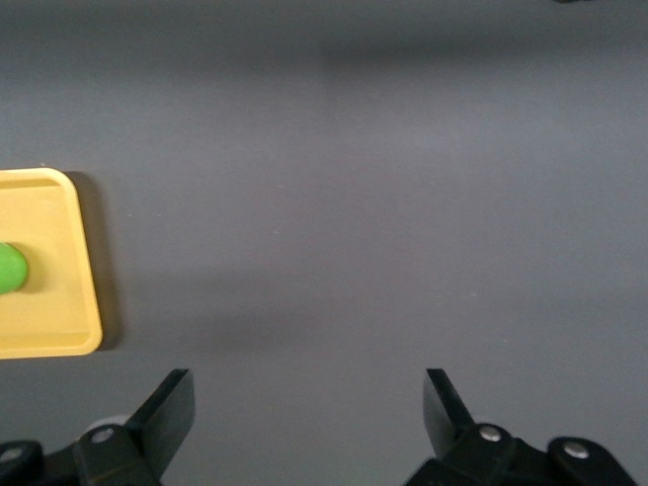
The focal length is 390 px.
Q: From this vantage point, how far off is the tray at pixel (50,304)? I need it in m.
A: 0.572 meters
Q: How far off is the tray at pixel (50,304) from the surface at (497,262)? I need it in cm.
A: 65.0 centimeters
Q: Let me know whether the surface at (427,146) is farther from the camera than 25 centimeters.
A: yes
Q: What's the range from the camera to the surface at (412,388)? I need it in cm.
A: 58.2 centimeters
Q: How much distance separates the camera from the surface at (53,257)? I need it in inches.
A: 22.0 inches
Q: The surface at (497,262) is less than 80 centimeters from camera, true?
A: yes
